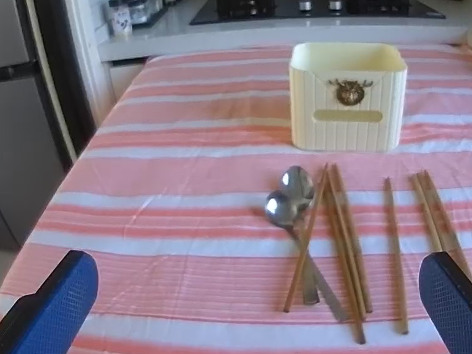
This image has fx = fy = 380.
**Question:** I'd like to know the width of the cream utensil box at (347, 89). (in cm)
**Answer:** 15.7 centimeters

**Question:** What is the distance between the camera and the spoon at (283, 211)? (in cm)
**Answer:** 42.9 centimeters

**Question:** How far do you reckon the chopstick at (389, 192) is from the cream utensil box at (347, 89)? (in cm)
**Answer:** 14.6 centimeters

